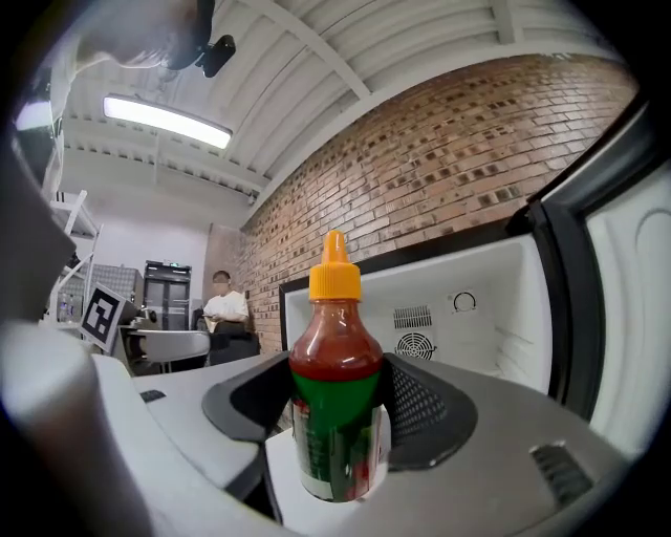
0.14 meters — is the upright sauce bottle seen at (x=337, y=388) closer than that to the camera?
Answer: yes
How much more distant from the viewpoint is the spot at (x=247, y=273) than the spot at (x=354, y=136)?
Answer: about 0.828 meters
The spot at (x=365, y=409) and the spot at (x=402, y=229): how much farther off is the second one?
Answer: about 0.604 meters
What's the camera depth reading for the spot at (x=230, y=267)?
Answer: about 2.422 meters
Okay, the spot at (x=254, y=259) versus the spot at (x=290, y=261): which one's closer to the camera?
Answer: the spot at (x=290, y=261)
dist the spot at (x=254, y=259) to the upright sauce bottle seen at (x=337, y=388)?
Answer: about 1.900 meters
